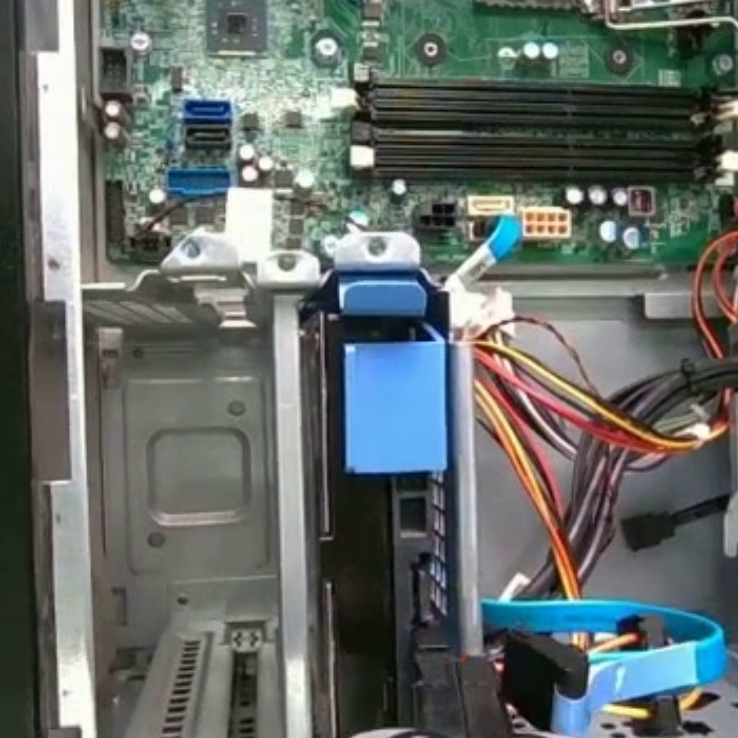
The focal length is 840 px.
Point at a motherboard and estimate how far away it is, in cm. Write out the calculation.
Location: (348, 41)
Edges: (98, 59), (734, 59)
Apparent size = 734 − 98 = 636 px
Real size ≈ 24.0 cm
Distance from the camera = focal length × real size / apparent size = 840 × 24.0 / 636 = 31.7 cm
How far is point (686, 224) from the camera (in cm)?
32.7
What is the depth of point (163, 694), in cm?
24.5
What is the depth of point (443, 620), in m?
0.179
